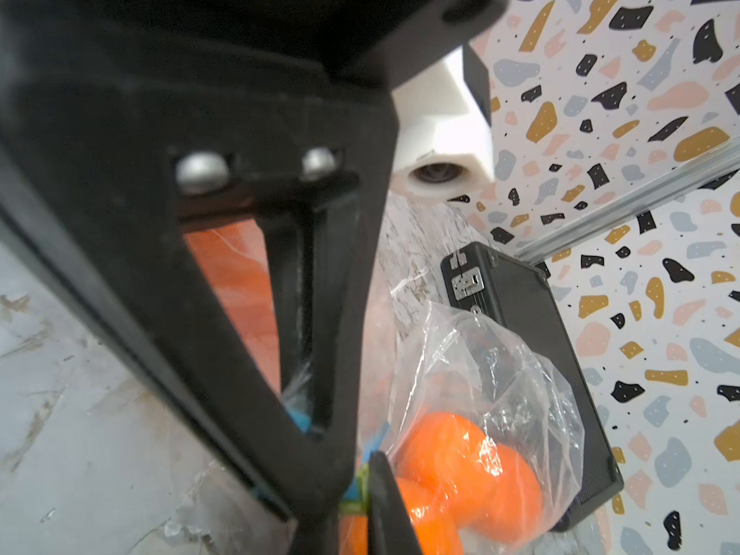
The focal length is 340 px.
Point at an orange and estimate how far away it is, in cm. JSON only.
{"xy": [448, 454], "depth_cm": 23.4}
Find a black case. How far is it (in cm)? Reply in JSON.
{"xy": [502, 288], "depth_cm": 43.4}
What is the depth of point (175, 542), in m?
0.186
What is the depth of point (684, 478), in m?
0.467
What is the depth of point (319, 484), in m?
0.070
